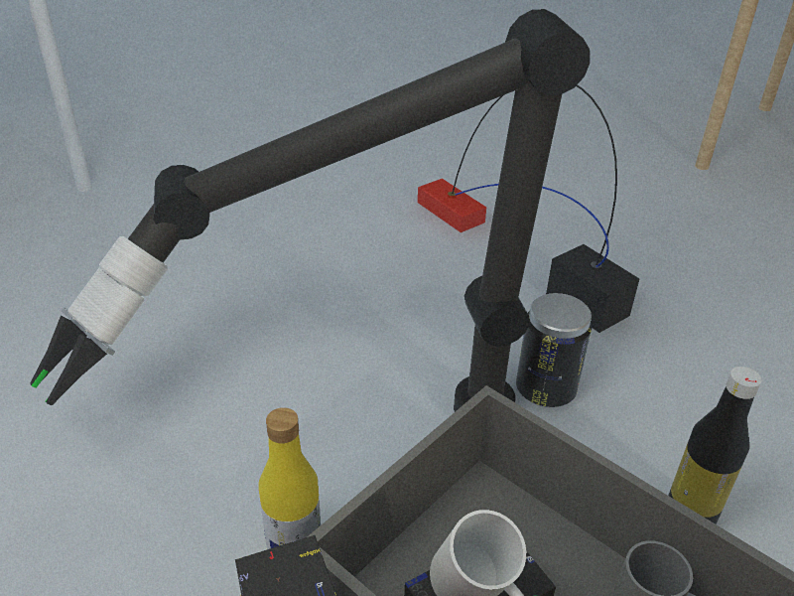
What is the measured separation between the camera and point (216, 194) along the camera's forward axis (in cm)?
87.2

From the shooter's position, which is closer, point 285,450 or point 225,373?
point 285,450

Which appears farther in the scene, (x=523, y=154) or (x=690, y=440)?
(x=690, y=440)

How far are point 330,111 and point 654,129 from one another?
0.734 meters

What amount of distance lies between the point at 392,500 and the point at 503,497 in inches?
6.69

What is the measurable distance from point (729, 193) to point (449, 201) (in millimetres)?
576

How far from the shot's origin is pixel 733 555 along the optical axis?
77.5 centimetres

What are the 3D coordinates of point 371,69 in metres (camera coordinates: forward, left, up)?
(2.009, 0.065, 0.586)

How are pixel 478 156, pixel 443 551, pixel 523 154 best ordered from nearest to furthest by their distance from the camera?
pixel 443 551 → pixel 523 154 → pixel 478 156

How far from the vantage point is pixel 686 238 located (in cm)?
141.7

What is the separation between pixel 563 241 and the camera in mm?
1400

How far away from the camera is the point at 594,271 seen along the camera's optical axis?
47.20 inches

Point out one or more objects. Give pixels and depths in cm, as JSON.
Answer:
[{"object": "bottle", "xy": [287, 484], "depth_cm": 76.3}]

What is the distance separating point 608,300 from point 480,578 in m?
0.526

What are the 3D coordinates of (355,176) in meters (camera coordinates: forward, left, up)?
(1.570, 0.082, 0.243)

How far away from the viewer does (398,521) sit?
88.7cm

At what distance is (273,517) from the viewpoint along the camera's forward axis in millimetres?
785

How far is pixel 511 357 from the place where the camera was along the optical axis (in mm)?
1156
